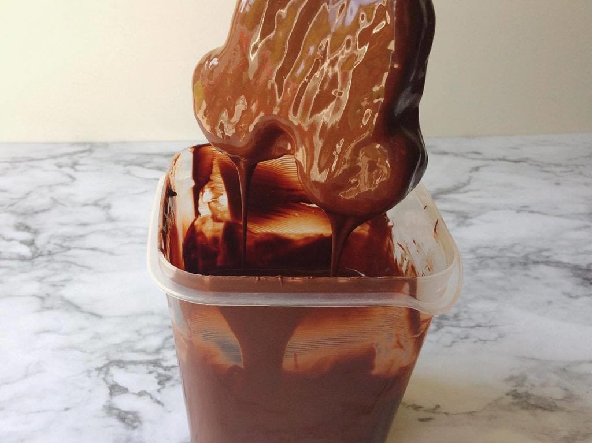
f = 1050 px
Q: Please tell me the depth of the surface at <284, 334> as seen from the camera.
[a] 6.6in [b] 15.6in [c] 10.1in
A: b
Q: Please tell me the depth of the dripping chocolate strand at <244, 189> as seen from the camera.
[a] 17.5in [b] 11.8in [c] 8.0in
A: a
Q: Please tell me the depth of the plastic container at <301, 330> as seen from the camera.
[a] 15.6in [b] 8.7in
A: a
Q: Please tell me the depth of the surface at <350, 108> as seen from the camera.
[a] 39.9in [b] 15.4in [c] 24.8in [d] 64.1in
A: b
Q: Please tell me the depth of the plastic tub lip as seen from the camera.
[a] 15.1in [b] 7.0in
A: a
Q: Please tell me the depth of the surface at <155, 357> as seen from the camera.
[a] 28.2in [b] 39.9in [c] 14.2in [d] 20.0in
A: d
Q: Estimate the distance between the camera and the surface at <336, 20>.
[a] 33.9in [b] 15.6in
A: b
